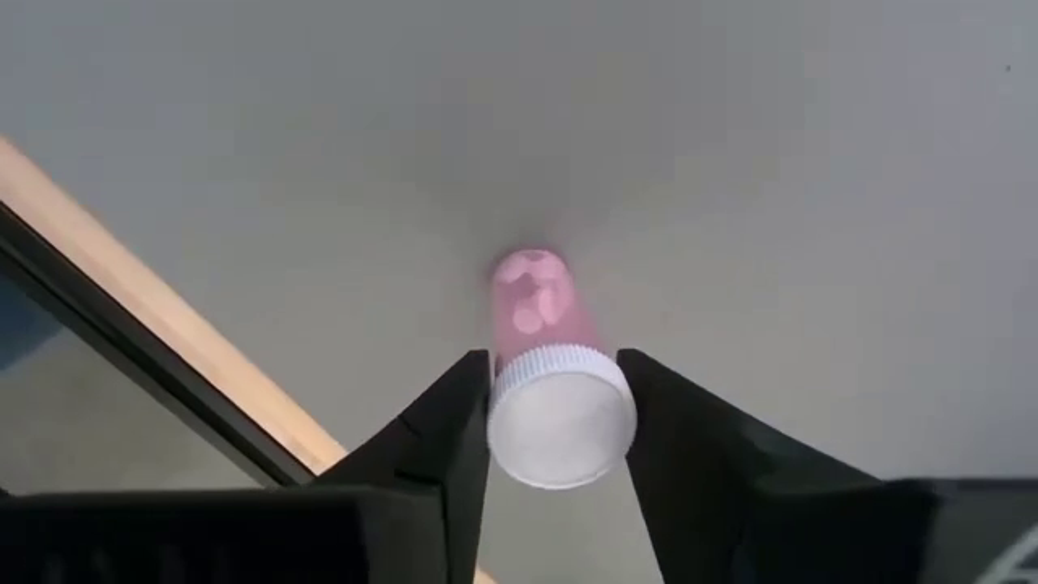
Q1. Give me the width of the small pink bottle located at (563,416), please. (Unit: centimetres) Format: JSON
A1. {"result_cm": 2.1}

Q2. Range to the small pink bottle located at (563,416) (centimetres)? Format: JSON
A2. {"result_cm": 8.6}

